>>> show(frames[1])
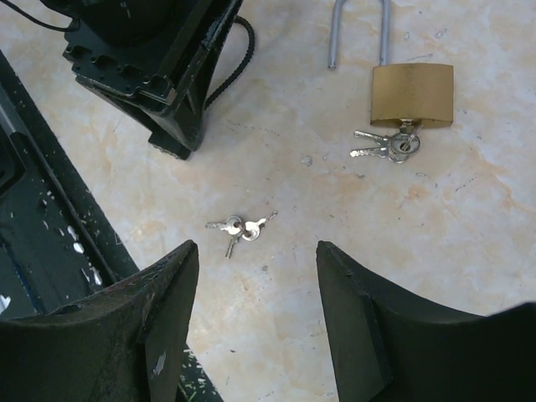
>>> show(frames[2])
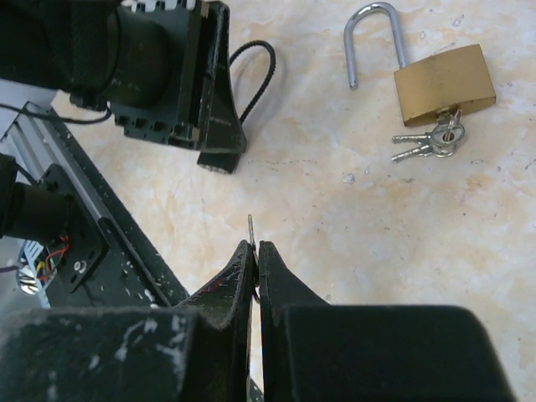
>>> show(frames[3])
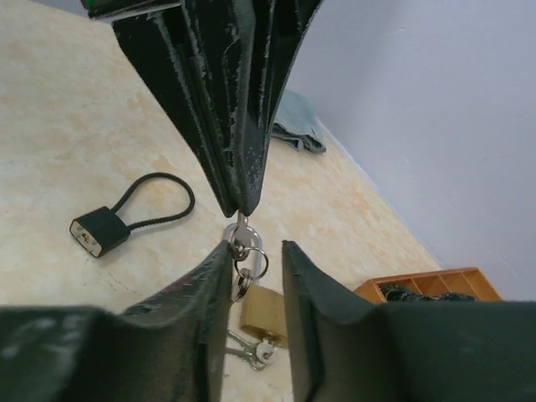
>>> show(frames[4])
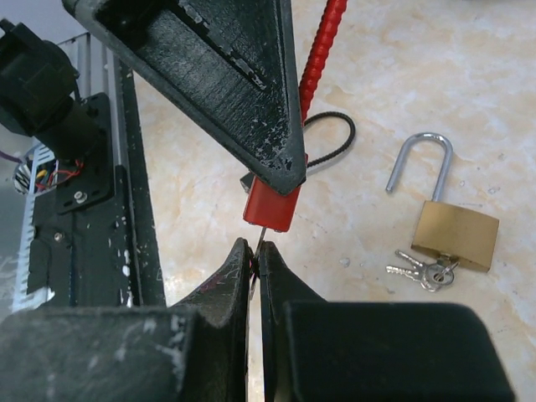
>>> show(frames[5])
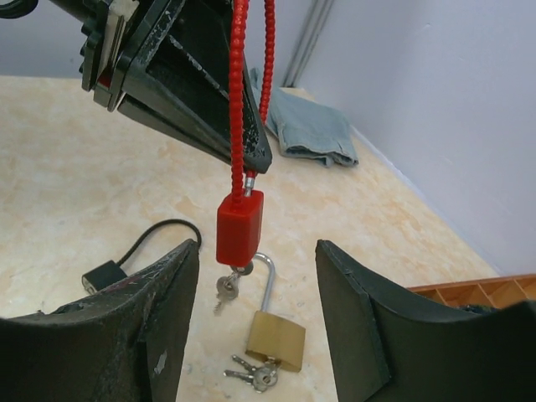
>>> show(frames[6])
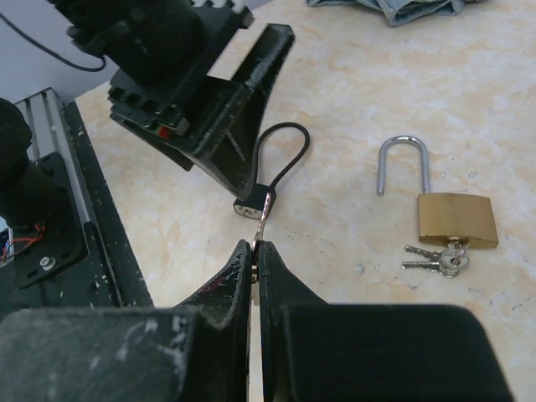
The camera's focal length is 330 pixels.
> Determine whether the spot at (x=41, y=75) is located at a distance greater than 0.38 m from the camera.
yes
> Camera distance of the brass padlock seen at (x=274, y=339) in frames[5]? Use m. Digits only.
0.324
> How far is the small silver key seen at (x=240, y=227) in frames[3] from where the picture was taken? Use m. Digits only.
0.136
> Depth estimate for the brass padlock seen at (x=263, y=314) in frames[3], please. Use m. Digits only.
0.293
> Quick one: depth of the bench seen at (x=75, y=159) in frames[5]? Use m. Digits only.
0.424
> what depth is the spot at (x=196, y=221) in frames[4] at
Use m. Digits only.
0.338
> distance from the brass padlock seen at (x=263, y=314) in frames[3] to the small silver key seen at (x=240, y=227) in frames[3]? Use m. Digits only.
0.180
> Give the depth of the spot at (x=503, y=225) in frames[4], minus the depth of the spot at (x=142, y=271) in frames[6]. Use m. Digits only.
-0.047
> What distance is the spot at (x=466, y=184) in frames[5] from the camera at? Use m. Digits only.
0.592
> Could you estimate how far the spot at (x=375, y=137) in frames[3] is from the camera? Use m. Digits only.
0.692
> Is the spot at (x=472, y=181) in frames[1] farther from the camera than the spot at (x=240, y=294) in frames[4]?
yes
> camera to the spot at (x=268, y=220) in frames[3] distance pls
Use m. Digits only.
0.417
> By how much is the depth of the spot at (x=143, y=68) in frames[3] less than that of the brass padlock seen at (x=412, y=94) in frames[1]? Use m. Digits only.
0.124
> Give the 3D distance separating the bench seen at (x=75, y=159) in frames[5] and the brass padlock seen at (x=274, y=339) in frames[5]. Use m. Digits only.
0.336
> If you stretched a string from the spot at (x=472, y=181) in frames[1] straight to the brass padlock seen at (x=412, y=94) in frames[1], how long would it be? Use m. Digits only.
0.076
